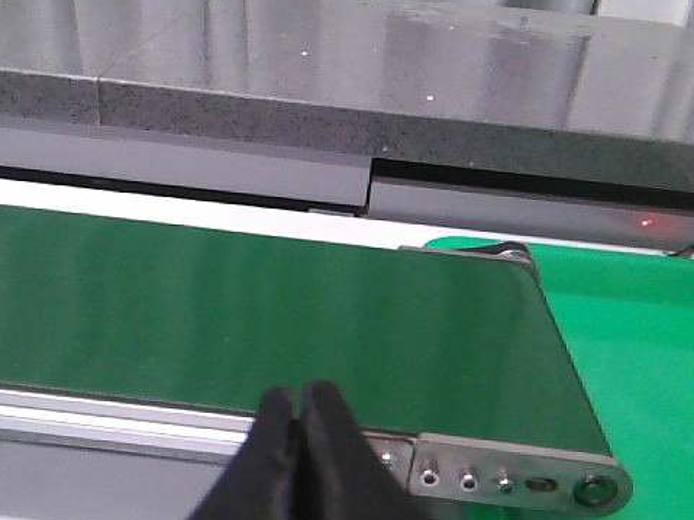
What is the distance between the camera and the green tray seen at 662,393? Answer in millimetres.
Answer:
428 millimetres
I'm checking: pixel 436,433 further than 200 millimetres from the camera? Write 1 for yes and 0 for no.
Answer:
1
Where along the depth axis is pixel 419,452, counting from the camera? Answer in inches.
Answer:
10.6 inches
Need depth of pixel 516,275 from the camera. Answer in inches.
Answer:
15.4 inches
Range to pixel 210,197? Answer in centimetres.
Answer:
59.7 centimetres
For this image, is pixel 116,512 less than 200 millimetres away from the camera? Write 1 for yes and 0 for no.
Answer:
0
